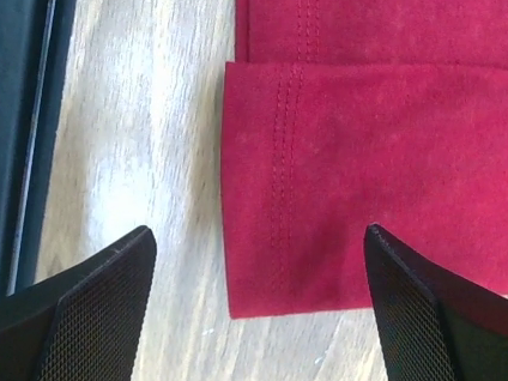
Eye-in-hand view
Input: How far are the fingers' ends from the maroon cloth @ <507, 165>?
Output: 10.4 centimeters
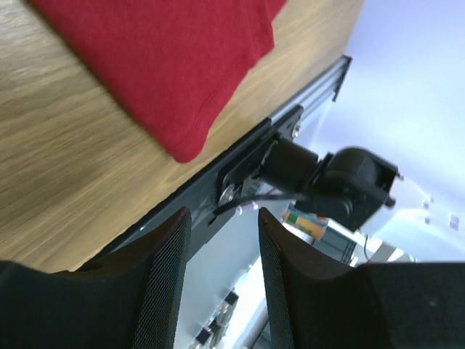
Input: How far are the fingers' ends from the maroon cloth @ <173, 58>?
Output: 8.6 centimeters
